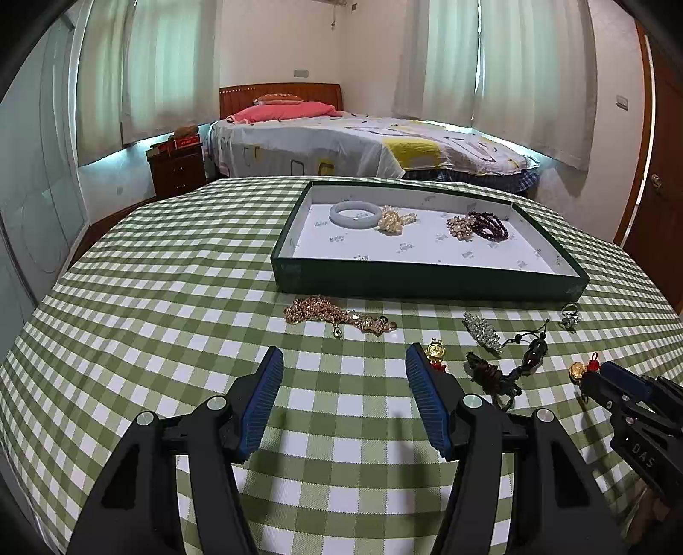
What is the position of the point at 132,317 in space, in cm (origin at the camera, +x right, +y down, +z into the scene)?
(-19.8, 2.9, 18.3)

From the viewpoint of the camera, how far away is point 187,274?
9.23 inches

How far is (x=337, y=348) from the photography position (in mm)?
176

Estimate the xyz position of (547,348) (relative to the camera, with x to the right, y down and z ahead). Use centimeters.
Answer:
(15.9, 4.9, 15.7)

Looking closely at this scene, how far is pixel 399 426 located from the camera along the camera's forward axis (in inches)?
5.18

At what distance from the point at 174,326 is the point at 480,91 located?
2.123 m

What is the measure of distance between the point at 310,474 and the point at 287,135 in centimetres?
104.1

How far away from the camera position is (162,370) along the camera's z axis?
0.147m

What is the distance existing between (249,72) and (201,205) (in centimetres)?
242.9

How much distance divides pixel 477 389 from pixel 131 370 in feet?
0.819

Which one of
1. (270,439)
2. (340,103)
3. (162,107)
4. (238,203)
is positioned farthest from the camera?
(340,103)

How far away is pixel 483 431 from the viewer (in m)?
0.060

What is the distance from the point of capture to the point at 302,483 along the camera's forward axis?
10.4cm

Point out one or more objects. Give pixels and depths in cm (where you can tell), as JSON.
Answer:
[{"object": "silver brooch", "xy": [483, 332], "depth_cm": 18.2}, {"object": "white bangle", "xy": [354, 214]}, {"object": "red tassel", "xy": [436, 354]}, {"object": "dark corded pendant", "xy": [523, 369], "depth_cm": 15.3}, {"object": "dark green tray", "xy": [427, 284], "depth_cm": 20.6}, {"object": "bed", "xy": [363, 145], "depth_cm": 61.2}]

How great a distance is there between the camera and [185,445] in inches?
2.30

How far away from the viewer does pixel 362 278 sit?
8.03 inches

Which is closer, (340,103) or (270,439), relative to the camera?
(270,439)

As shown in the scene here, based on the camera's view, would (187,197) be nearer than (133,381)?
No
